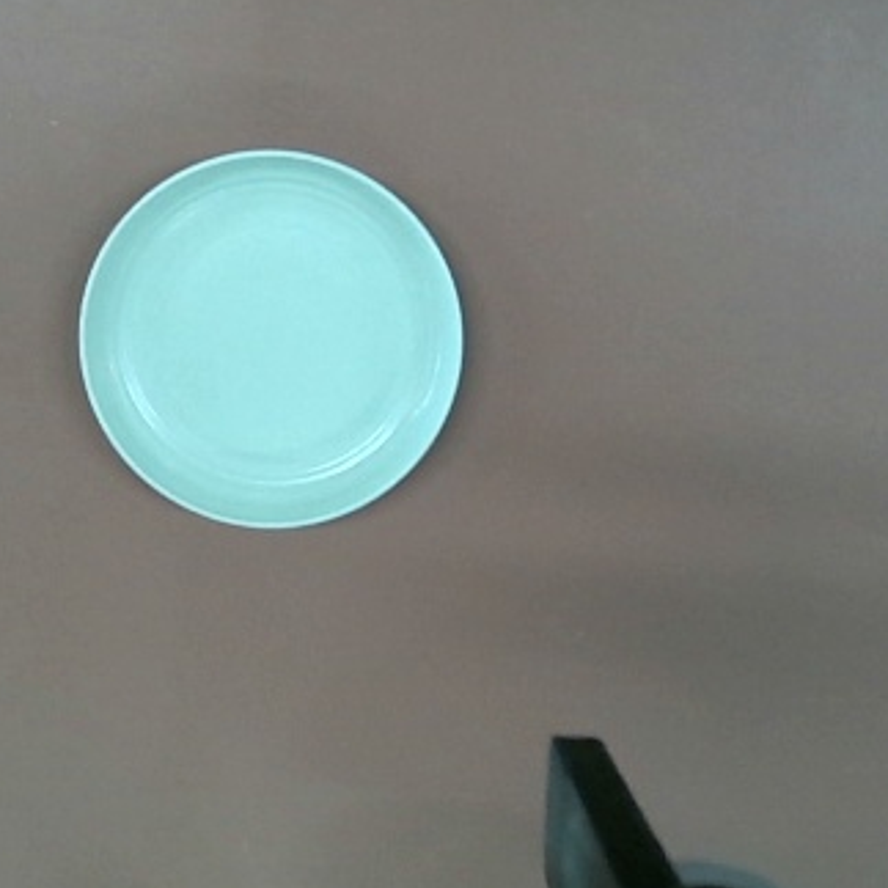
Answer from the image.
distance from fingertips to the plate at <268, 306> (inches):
16.3
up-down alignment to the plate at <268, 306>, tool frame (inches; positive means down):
-1.9
